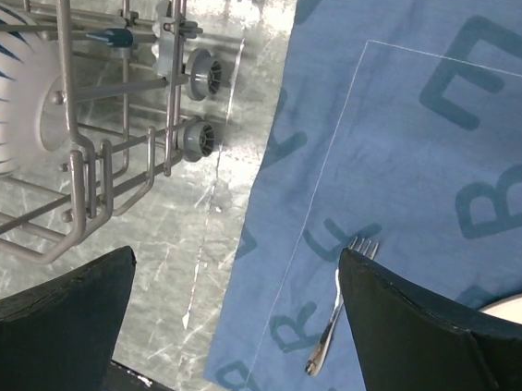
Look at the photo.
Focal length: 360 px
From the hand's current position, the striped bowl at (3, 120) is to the left.
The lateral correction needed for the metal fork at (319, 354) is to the right.
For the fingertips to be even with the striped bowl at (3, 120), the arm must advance 90 millimetres.
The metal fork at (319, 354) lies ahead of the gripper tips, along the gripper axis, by 35 millimetres.
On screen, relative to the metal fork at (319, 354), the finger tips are higher.
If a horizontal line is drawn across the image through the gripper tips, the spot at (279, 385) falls below it.
